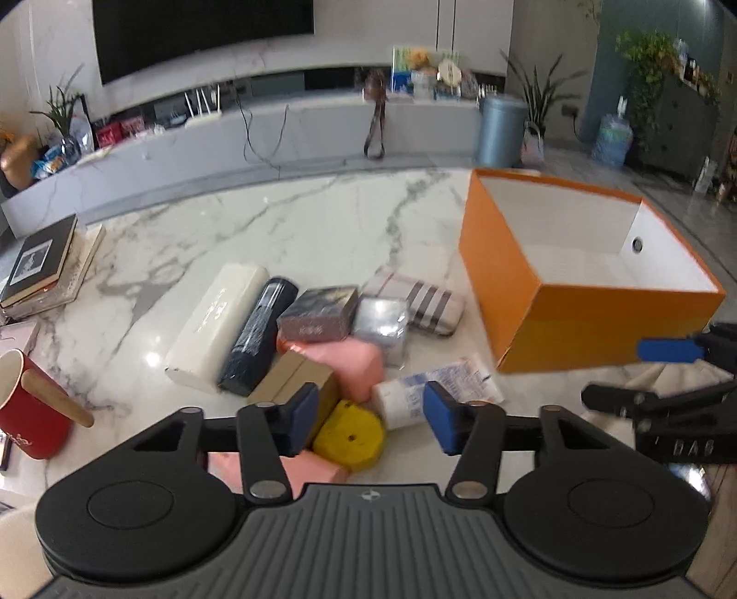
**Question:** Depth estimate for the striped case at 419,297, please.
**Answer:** 14.0 inches.

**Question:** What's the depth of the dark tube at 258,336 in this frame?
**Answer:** 12.1 inches.

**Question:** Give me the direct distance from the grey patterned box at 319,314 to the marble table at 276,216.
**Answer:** 11.5 inches.

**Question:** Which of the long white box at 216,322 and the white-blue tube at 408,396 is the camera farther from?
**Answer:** The long white box.

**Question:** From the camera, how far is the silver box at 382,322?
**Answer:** 11.9 inches.

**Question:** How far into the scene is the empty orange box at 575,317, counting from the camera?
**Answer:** 10.0 inches.

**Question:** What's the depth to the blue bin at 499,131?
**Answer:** 60.2 inches.

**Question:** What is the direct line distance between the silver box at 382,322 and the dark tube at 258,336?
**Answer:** 4.5 inches.

